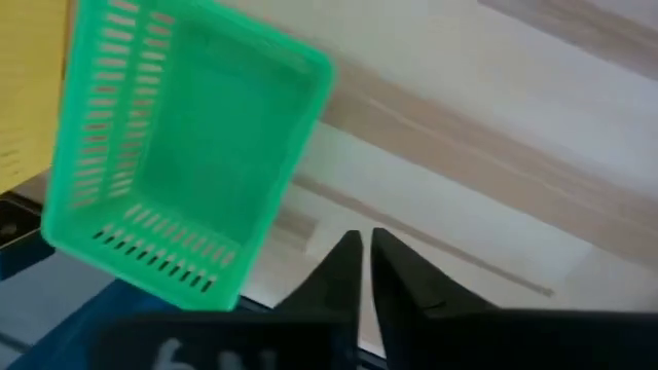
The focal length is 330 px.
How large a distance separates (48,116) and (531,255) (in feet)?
1.041

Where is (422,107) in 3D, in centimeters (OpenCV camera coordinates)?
(5.1, -4.5, 18.8)

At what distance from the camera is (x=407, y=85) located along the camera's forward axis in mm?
185

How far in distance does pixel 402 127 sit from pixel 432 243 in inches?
3.14

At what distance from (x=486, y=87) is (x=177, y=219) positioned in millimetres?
212

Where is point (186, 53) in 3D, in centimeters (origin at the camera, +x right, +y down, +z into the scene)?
(-8.6, -7.7, 19.0)

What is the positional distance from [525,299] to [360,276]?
20.7 centimetres

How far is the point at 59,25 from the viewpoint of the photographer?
0.610 ft

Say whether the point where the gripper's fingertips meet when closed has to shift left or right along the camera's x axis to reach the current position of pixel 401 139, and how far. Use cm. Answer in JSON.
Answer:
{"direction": "right", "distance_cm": 3.1}

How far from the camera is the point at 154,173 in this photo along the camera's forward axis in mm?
220

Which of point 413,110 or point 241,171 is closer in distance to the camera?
point 413,110

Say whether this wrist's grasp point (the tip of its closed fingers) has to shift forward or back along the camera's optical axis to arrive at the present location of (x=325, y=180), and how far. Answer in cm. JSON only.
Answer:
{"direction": "forward", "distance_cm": 10.4}

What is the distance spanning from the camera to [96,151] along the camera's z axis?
0.579 feet

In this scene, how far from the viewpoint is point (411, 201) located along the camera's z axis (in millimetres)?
209

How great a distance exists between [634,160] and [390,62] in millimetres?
148

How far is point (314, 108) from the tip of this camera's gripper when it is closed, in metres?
0.073

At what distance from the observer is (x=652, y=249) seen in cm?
19.7

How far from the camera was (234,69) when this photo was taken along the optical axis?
19.2 centimetres

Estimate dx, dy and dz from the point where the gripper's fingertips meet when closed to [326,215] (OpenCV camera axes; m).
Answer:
(-0.015, 0.001, 0.112)

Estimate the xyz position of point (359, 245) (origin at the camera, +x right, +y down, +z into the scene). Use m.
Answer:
(0.007, 0.016, 0.089)

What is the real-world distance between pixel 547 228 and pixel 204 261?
0.216m

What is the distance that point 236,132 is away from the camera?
0.205 meters

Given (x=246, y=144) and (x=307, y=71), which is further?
(x=246, y=144)

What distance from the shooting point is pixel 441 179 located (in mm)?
201
